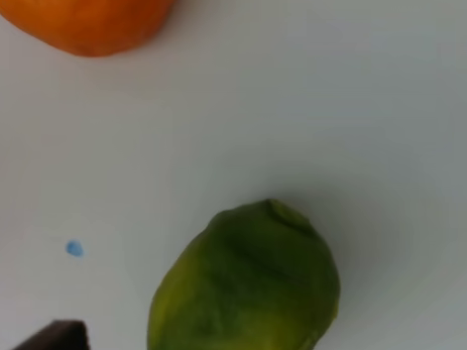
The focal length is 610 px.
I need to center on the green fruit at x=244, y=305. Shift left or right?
Left
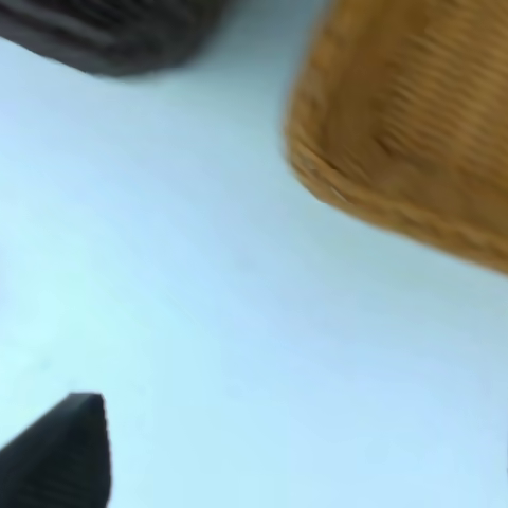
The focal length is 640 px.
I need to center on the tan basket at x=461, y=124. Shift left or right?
Right
